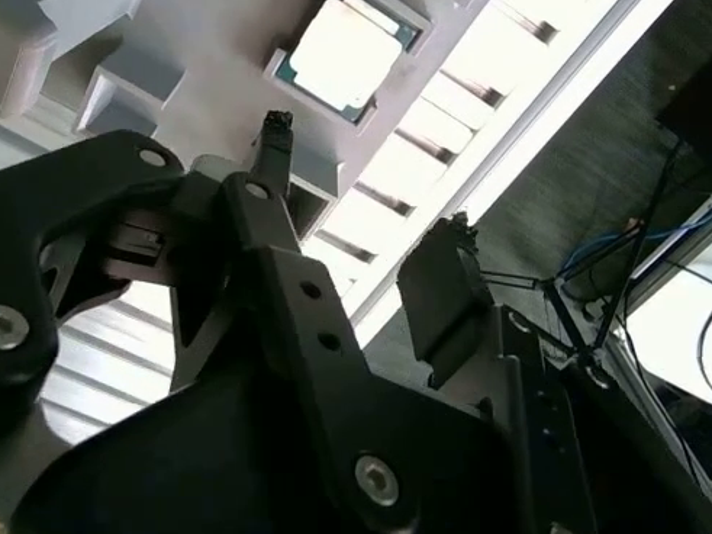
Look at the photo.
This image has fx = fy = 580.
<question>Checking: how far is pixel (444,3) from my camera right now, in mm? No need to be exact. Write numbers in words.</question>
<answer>two hundred sixty-eight millimetres</answer>
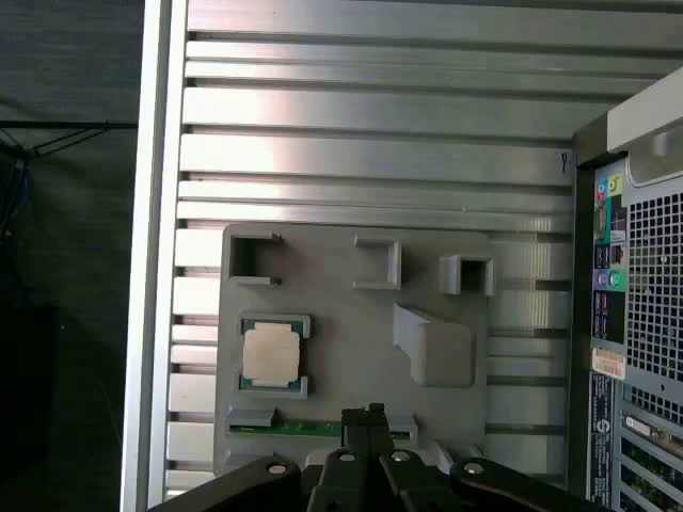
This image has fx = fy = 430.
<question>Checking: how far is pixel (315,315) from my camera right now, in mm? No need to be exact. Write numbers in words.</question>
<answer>three hundred forty-two millimetres</answer>
